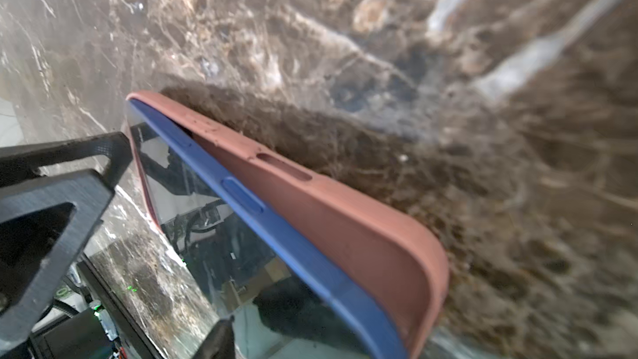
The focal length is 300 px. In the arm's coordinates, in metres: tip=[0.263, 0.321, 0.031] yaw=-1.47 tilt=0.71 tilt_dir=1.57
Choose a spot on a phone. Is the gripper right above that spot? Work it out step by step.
Phone: pixel (203, 212)
Spot straight below the gripper: (327, 297)
Error right in the picture ≈ -0.038 m
Error up in the picture ≈ 0.029 m
Picture right, in the arm's axes = (cos(yaw), sin(yaw)) = (cos(-1.47), sin(-1.47)) = (0.101, -0.995)
Picture up, in the arm's axes = (-sin(yaw), cos(yaw)) = (0.995, 0.101)
Move = error right * picture right + error up * picture up = -0.038 * (0.101, -0.995) + 0.029 * (0.995, 0.101) = (0.025, 0.041) m
Goal = tip + move = (0.263, 0.321) + (0.025, 0.041) = (0.288, 0.362) m
Distance to move = sqrt(0.025^2 + 0.041^2) = 0.048 m
Lined up (within 0.02 m)? 0.048 >= 0.02, so no
